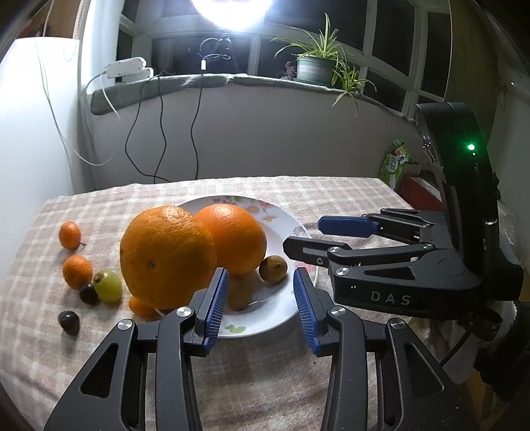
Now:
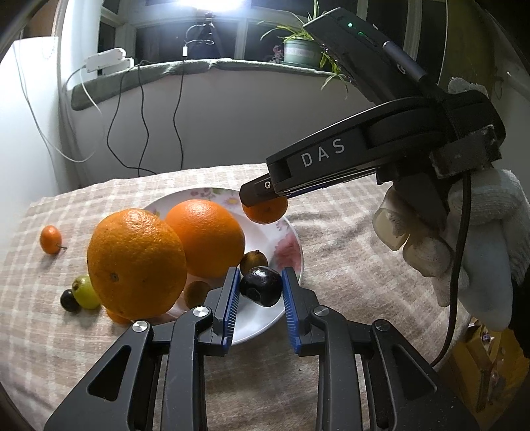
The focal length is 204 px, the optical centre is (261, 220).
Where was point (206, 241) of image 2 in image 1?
[234, 240]
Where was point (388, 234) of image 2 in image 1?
moved
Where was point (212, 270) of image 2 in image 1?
[237, 267]
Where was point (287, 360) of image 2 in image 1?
[302, 353]
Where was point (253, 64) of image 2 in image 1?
[268, 81]
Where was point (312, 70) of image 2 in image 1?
[324, 88]
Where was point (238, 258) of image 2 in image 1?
[261, 259]
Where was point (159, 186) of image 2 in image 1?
[180, 192]
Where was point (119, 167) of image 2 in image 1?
[135, 173]
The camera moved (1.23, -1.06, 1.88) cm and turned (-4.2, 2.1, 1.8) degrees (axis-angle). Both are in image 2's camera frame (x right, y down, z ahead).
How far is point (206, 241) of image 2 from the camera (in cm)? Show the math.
Match in image 1: (234, 240)
Lens distortion: small
Corrected for the turn = (234, 240) rotated by (4.2, -2.1, -1.8) degrees = (227, 226)
Shift in x = 227 - 206 = 21 px
Pixels from centre = 227 - 261 = -34 px
Depth = (focal length × move right - pixels from centre × move ahead) / shift = (204 × 1.23 - (-34) × 1.88) / 21 = (250.92 - (-63.92)) / 21 = 314.84 / 21 = 15.0 cm
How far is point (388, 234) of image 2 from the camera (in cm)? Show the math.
Match in image 1: it moved, so can't triangulate
Depth ≈ 10.5 cm
